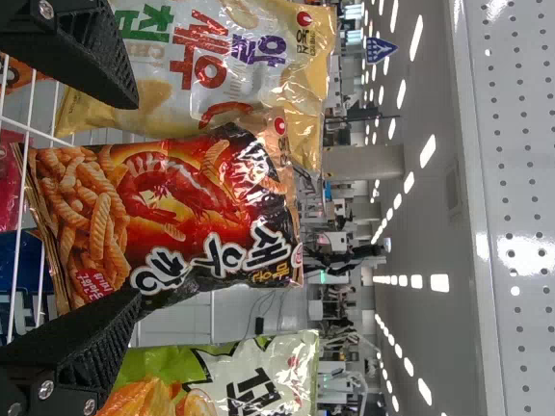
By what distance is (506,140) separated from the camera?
341 mm

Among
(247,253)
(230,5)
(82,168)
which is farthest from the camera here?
(230,5)

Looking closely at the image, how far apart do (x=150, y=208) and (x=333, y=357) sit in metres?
7.458

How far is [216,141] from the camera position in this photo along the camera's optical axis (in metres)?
0.301

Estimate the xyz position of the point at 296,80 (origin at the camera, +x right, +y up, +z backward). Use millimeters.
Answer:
(17, 117, -343)

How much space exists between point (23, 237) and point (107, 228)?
101mm

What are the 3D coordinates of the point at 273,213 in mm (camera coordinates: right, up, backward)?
(-3, -4, -321)

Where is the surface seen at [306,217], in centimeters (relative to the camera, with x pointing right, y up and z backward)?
(46.7, -14.3, -601.5)

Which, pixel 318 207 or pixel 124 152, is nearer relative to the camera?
pixel 124 152

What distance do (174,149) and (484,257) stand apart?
0.281 meters

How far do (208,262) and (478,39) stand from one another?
0.329 metres

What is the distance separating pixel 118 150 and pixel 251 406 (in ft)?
0.771

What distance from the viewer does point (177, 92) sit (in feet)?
1.049

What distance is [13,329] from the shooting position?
329 millimetres

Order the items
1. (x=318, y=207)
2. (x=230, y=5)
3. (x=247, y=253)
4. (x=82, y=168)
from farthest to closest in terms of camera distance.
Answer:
1. (x=318, y=207)
2. (x=230, y=5)
3. (x=247, y=253)
4. (x=82, y=168)

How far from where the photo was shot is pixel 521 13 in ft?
1.151

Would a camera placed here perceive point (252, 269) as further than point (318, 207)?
No

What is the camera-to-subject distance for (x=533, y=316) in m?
0.320

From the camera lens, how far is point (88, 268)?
0.293 metres

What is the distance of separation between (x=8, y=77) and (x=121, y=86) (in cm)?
38.9

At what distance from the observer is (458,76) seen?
0.356 meters

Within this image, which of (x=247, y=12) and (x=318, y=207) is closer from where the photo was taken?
(x=247, y=12)

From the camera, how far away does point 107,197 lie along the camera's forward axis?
287 millimetres
